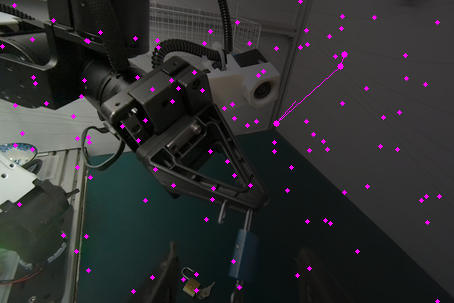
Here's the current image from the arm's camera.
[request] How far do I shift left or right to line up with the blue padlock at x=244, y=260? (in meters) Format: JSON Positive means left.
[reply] {"left_m": -0.004}
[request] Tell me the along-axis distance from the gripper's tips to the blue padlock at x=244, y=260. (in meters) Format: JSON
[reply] {"answer_m": 0.015}
